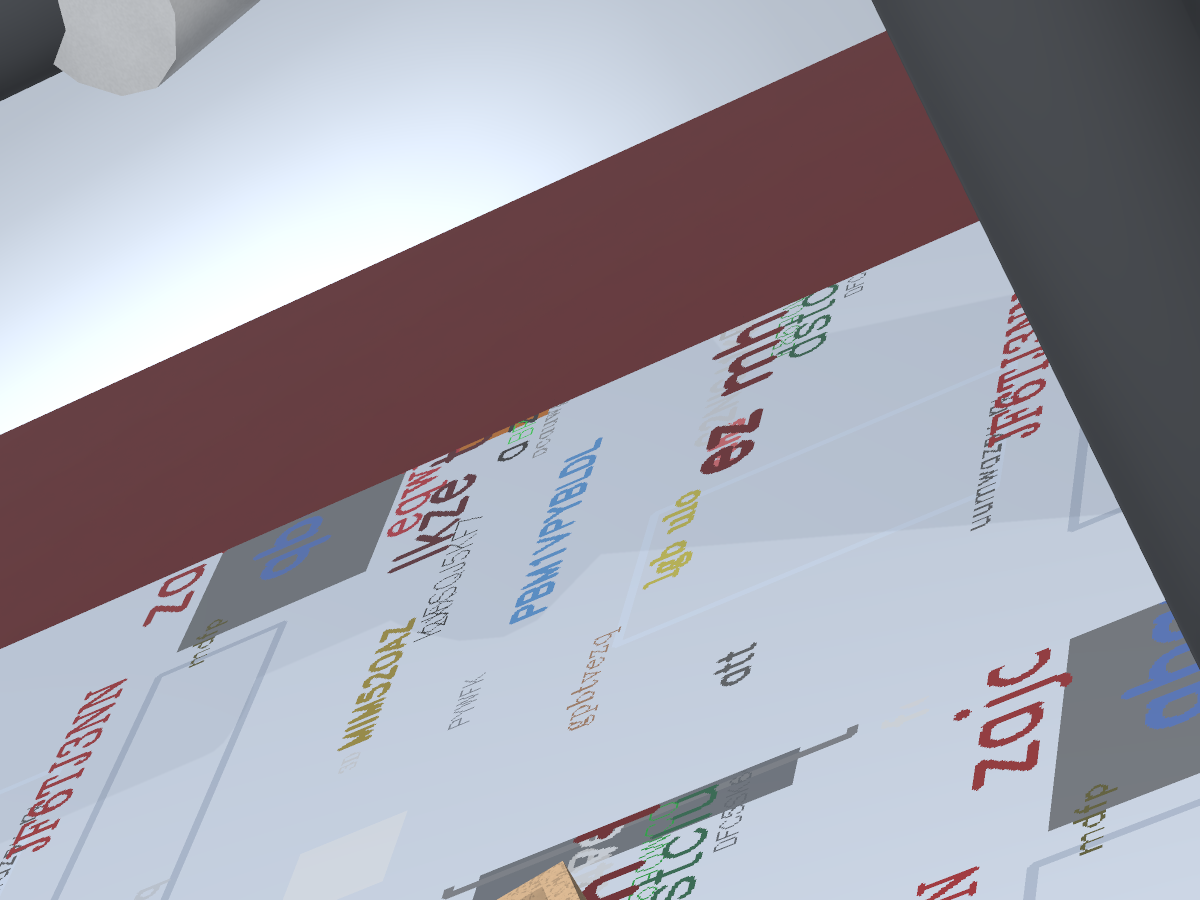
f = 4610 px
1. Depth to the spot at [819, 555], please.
1.36 m.
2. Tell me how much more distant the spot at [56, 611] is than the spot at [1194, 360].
4.16 m.
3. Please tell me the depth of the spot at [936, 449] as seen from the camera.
1.39 m.
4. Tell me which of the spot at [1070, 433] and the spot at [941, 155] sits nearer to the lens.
The spot at [1070, 433].
